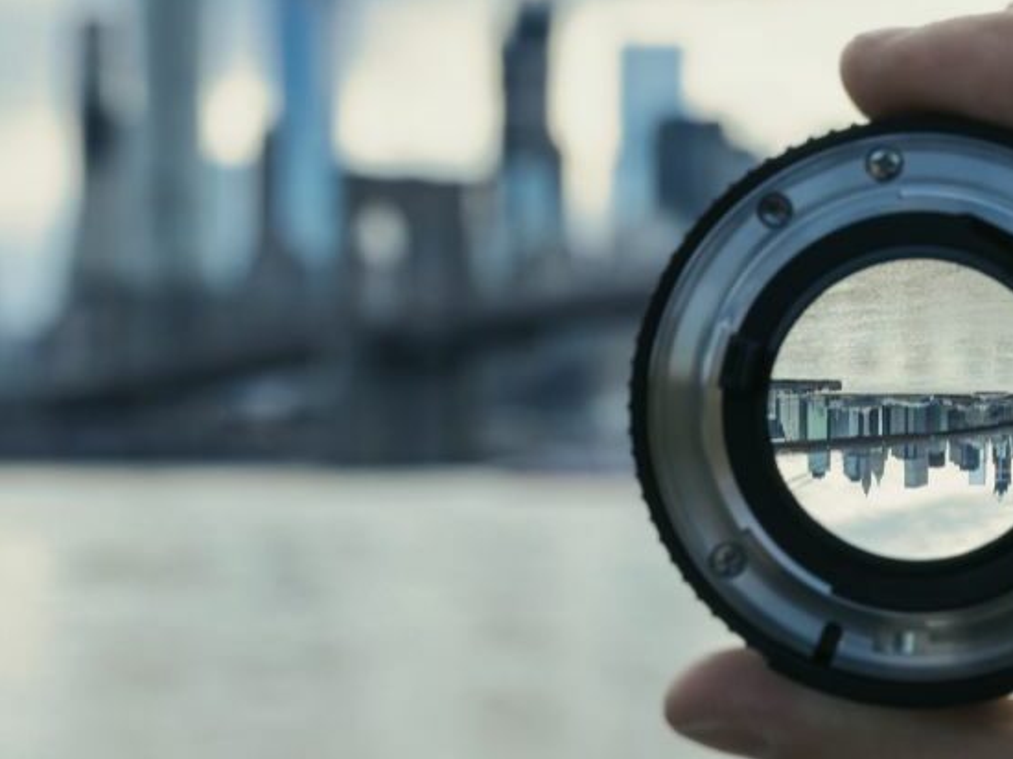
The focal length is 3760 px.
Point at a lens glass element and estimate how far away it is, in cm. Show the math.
Location: (918, 408)
Edge pixels: (914, 559), (921, 256)
Size in the image = √((921 - 914)² + (559 - 256)²) = 303 px
True size ≈ 3.2 cm
Distance from the camera = focal length × true size / size in the image = 3760 × 3.2 / 303 = 39.7 cm
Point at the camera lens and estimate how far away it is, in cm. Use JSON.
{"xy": [923, 409], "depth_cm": 39.2}
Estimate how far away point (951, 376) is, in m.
0.395
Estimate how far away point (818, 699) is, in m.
0.400
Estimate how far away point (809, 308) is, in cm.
40.0
